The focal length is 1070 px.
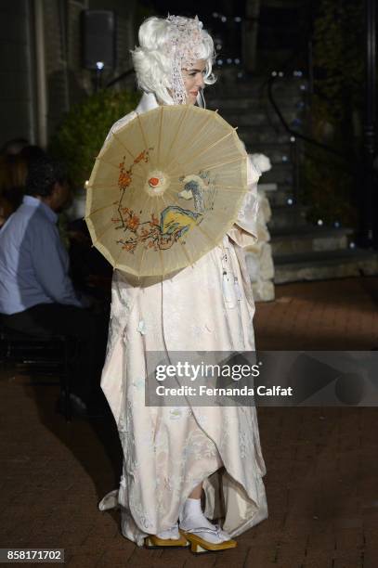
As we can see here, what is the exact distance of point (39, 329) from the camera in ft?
22.6

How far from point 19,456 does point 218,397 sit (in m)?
1.96

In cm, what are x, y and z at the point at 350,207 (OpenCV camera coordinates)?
(225, -107, 1485)

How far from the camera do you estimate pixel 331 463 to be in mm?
5793

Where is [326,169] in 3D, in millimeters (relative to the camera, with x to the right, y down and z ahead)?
(1938, -1617, 15055)

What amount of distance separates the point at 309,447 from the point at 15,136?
709 centimetres

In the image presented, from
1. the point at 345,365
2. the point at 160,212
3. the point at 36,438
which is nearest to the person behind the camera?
the point at 160,212

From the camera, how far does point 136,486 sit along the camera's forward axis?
4488mm

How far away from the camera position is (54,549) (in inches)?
181

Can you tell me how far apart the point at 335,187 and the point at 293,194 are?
3.11ft

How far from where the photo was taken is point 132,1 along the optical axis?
1808 cm

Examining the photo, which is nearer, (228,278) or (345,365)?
(228,278)

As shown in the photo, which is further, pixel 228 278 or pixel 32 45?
pixel 32 45

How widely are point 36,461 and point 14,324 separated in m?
1.25

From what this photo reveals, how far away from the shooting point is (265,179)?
47.8 ft

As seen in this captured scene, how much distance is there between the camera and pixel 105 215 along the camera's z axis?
14.3ft

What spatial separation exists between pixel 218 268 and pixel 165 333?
1.15 ft

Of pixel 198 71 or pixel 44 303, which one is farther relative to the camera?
pixel 44 303

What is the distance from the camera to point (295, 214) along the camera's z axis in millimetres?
13773

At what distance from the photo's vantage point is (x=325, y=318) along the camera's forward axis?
10.0 m

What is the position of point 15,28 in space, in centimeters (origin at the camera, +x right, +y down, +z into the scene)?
(-197, -291, 1213)

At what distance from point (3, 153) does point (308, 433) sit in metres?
3.85

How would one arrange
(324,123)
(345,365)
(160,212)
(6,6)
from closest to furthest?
(160,212) < (345,365) < (6,6) < (324,123)
